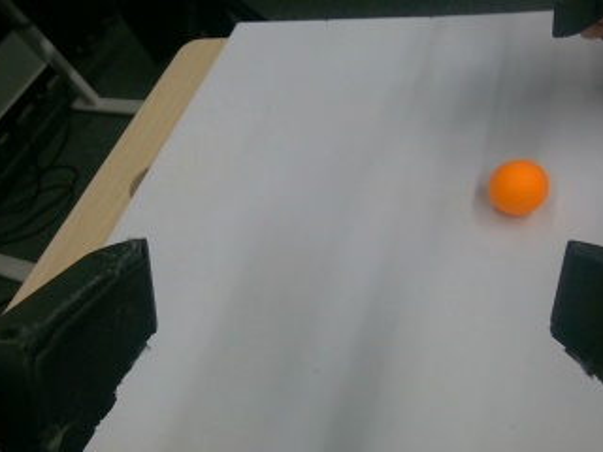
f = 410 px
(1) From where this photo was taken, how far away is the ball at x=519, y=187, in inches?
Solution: Close to 11.0 inches.
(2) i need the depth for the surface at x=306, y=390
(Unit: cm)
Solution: Approximately 28.4 centimetres.
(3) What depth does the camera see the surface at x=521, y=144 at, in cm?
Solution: I'd say 33.5 centimetres.
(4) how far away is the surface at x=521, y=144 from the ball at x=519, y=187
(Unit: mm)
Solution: Just about 76 millimetres.
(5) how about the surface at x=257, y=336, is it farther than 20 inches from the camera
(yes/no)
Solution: no
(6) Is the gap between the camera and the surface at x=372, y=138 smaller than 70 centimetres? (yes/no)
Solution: yes
